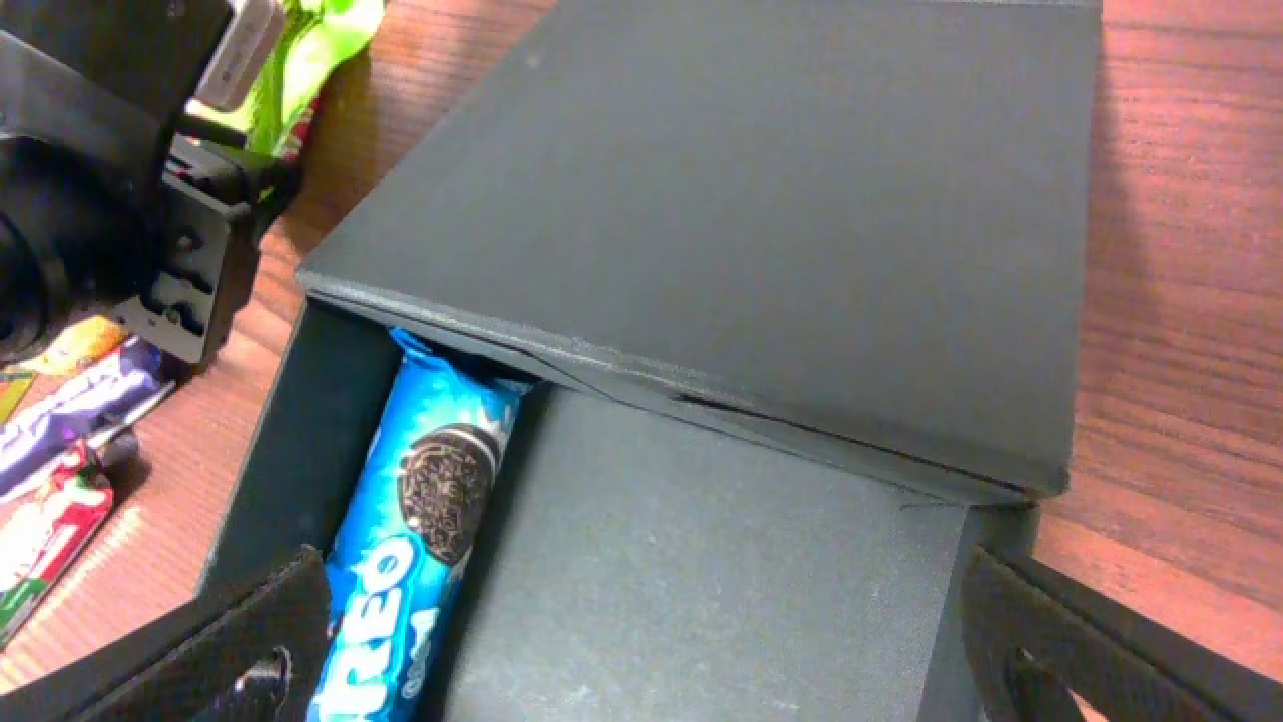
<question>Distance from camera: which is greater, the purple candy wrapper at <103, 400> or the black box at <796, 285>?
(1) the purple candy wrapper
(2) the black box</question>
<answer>1</answer>
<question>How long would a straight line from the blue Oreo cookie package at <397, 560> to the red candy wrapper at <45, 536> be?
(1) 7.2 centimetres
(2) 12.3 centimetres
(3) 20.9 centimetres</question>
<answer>3</answer>
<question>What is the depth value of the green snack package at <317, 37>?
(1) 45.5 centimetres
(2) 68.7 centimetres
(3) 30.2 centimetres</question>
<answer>3</answer>
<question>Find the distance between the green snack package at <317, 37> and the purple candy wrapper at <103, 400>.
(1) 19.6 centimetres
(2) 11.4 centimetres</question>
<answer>1</answer>
